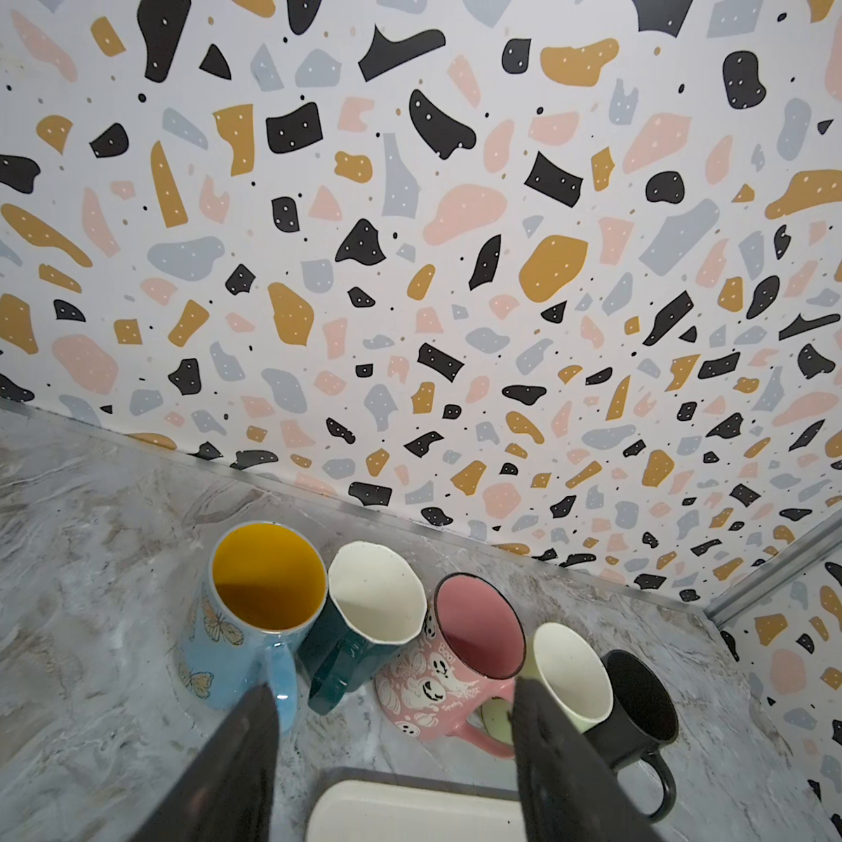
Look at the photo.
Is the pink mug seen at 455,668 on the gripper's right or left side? right
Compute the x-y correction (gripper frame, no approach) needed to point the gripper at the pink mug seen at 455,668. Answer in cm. right 4.6, down 21.1
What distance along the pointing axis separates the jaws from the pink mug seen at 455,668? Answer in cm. 18.3
